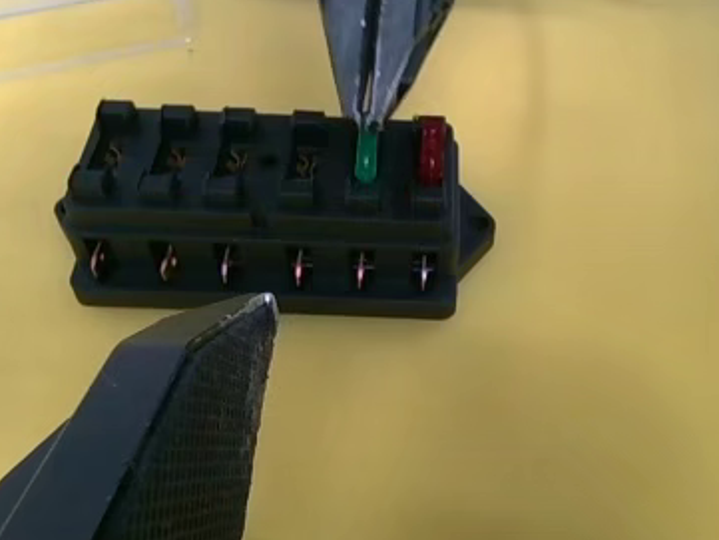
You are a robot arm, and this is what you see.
Query: Say the depth of the point at (251, 128). Report lengths in mm.
Result: 189 mm
Query: Say the depth of the fuse box seen at (277, 214). Report lengths in mm.
Result: 176 mm
Query: Say the depth of the red fuse seen at (431, 148). Report lengths in mm.
Result: 176 mm
